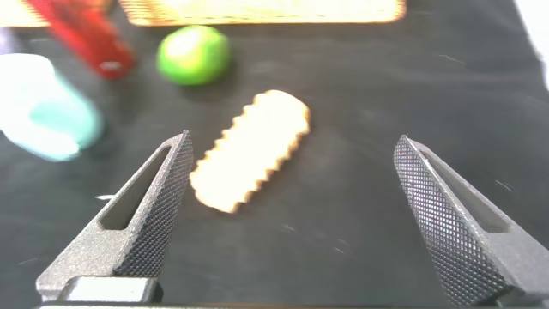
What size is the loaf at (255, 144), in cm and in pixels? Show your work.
Actual span ≈ 15.4 cm
Endpoints: (201, 203), (297, 99)
Span in the image = √((297 − 201)² + (203 − 99)²) = 142 px
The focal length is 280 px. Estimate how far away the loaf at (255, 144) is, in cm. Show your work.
Depth = focal length × actual span / span in the image = 280 × 15.4 / 142 = 30.4 cm
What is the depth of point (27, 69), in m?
0.30
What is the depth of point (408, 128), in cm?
29.8
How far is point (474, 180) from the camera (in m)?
0.27
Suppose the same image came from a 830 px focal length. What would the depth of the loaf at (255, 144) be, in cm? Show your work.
Depth = focal length × actual span / span in the image = 830 × 15.4 / 142 = 90.0 cm
